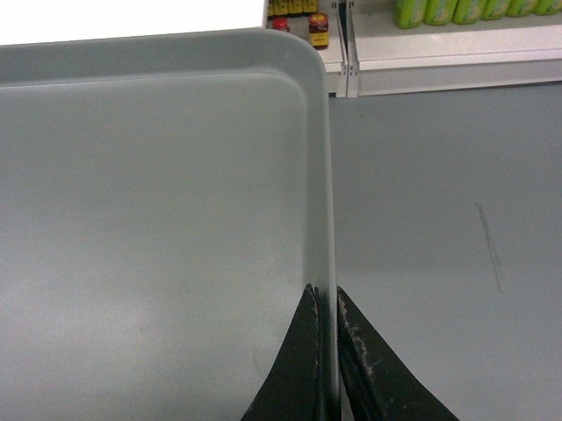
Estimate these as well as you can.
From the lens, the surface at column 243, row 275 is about 11.1 centimetres away.
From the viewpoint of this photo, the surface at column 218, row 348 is 10.0 centimetres away.
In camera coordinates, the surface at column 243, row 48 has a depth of 15.5 centimetres.
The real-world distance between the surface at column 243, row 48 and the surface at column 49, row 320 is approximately 12.9 centimetres.
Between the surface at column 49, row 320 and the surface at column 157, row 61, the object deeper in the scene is the surface at column 157, row 61.
